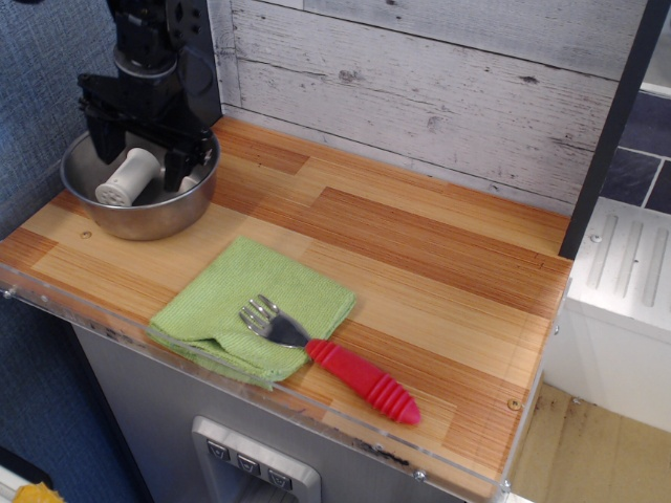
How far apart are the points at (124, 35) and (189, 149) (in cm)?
9.2
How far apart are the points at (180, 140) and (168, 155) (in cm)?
1.4
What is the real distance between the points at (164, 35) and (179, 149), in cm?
8.7
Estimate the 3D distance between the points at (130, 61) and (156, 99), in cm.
3.0
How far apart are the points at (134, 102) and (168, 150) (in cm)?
4.1
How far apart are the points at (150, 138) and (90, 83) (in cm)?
5.5
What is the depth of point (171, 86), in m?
0.442
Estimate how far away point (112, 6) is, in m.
0.387
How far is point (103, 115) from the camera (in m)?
0.459
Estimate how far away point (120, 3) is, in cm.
39.4
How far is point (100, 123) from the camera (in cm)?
45.8
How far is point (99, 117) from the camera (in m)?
0.457
